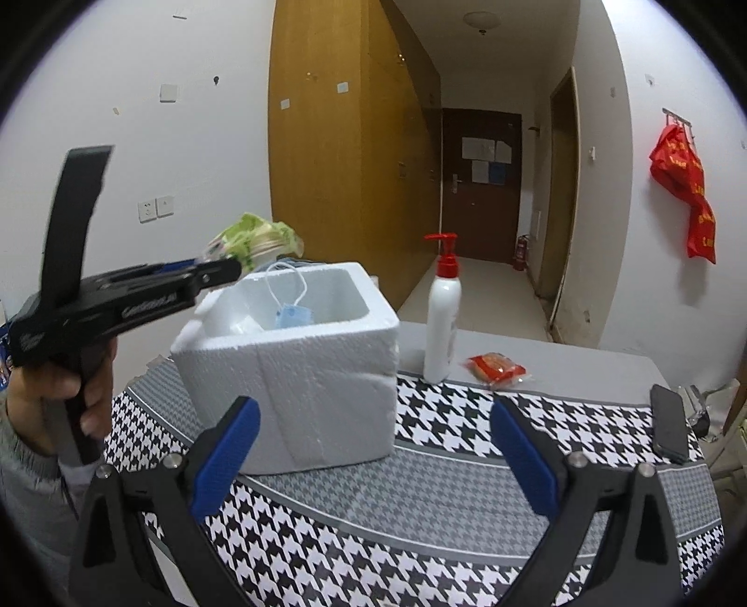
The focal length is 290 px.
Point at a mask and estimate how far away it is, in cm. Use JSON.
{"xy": [294, 317], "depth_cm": 29.7}
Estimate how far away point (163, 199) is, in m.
0.877
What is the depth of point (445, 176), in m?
3.351
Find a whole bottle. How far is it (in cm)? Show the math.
Position in the image: (444, 313)
Edge pixels: (427, 308), (459, 308)
Size in the image = 459 - 427 = 32 px
Real size ≈ 4.0 cm
Depth = focal length · real size / size in the image = 290 · 4.0 / 32 = 36.2 cm
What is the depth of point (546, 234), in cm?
233.3
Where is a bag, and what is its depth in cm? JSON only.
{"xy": [255, 238], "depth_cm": 20.7}
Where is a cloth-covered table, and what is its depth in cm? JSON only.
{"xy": [444, 490], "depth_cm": 23.8}
